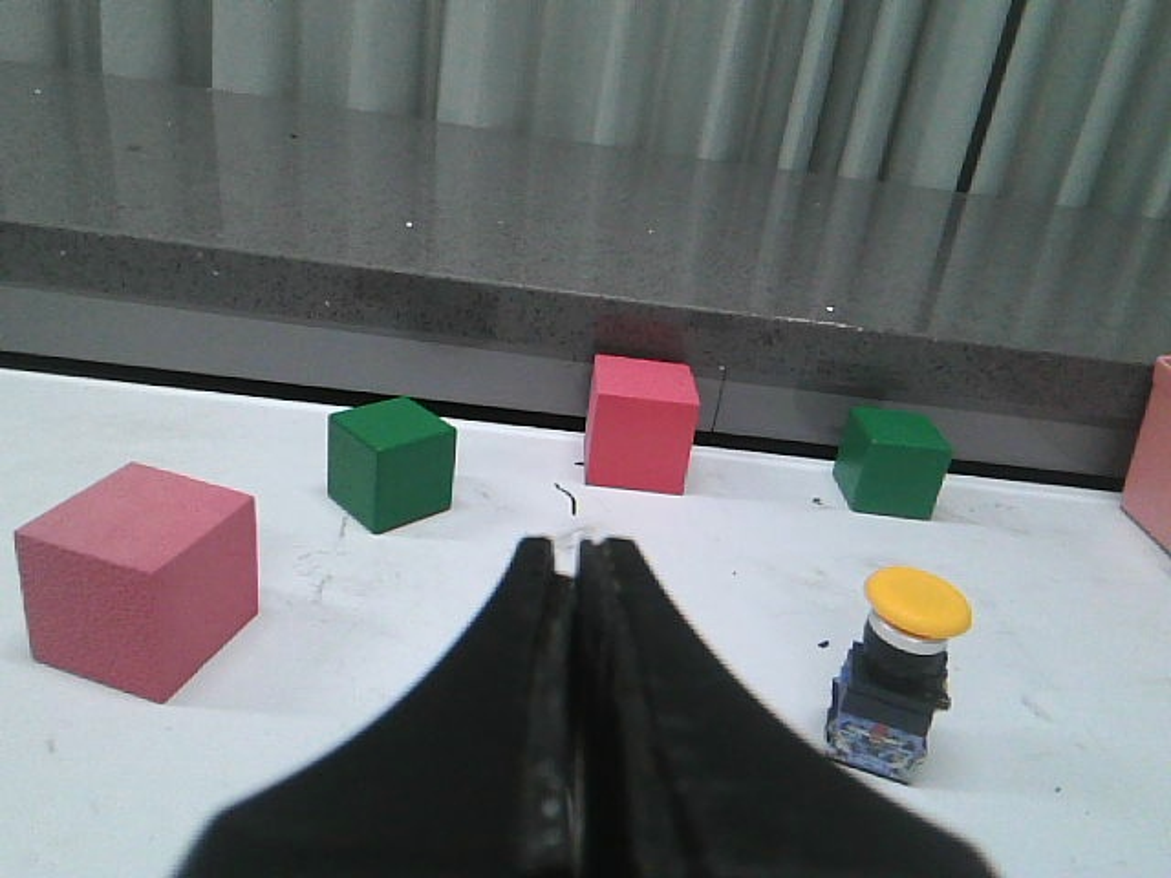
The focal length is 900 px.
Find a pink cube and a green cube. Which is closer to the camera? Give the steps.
Pink cube: pixel (136, 567), depth ≈ 31.3 cm
Green cube: pixel (392, 452), depth ≈ 44.0 cm
Comparison: 31.3 < 44.0
Answer: pink cube
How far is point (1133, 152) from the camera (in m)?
1.16
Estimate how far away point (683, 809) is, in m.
0.06
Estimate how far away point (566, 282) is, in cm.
56.8
